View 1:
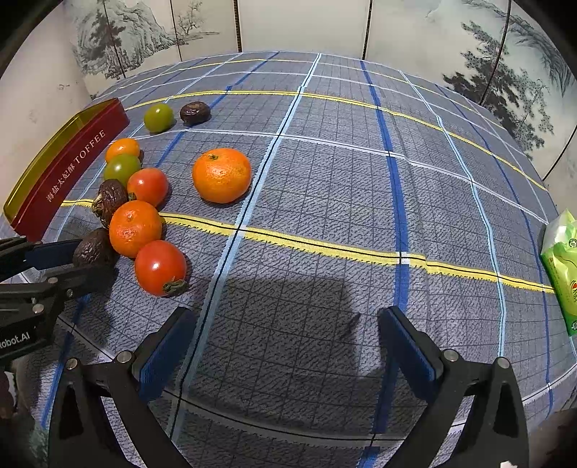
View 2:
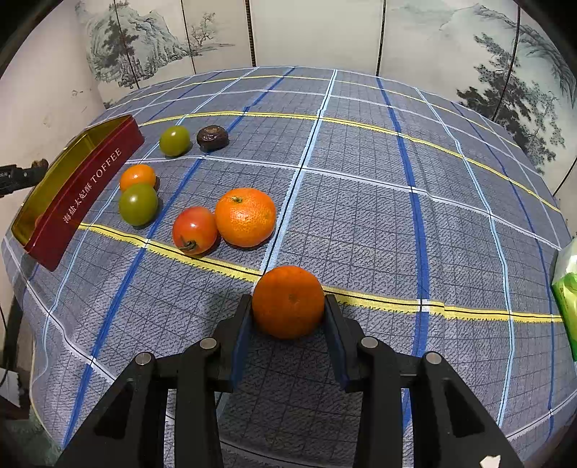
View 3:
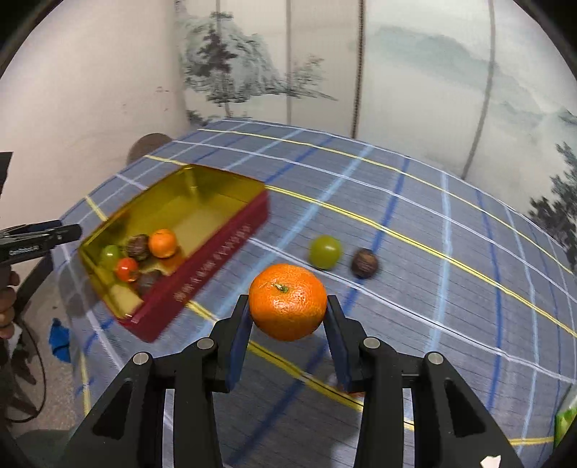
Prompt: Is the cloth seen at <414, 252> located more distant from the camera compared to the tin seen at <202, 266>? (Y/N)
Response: Y

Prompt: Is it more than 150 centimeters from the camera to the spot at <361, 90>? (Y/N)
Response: N

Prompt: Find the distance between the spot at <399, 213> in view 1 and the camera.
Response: 14.3 centimeters

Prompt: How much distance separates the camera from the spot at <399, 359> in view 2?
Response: 6.9 centimeters

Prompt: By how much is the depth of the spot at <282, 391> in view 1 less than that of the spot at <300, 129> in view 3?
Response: 50.5 centimeters

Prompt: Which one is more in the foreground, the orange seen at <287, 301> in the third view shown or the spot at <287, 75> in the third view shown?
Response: the orange seen at <287, 301> in the third view shown

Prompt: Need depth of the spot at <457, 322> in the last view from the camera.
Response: 18.4 centimeters

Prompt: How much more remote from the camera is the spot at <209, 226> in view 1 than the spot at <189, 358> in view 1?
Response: 4.1 centimeters

